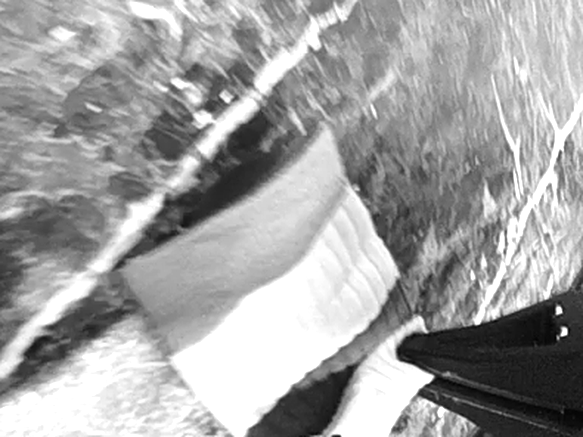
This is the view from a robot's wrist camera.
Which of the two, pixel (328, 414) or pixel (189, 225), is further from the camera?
pixel (328, 414)
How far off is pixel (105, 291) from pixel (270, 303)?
0.048 m
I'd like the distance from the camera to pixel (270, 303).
0.147 m
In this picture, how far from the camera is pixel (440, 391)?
0.174 m
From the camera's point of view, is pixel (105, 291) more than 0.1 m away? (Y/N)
Y
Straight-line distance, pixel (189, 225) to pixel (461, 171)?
0.136 m
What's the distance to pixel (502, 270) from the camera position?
0.260 m
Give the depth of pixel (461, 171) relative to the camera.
0.221 m
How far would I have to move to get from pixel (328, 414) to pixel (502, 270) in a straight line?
0.140 m
